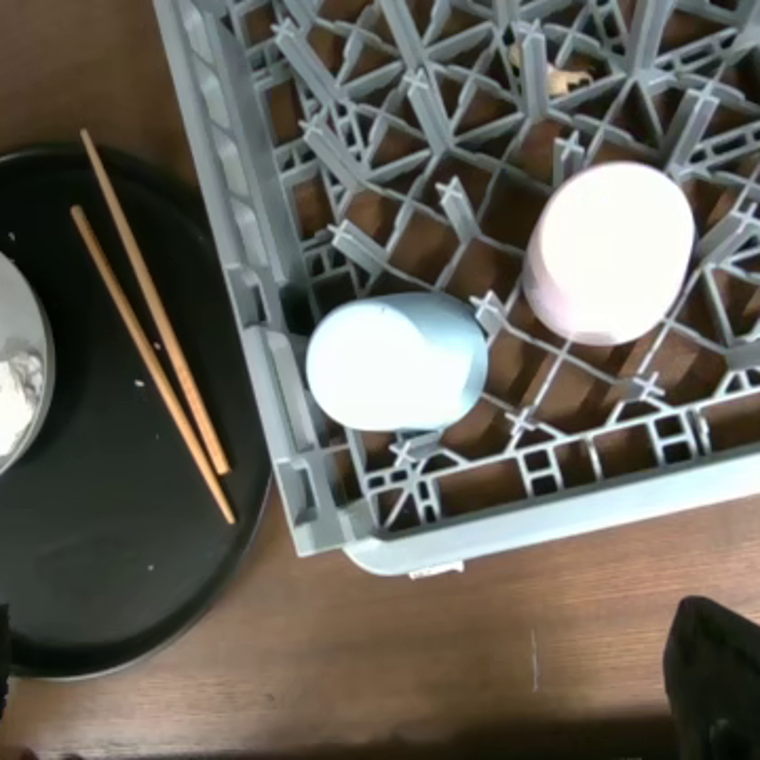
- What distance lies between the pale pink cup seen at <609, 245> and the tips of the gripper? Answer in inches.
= 8.8
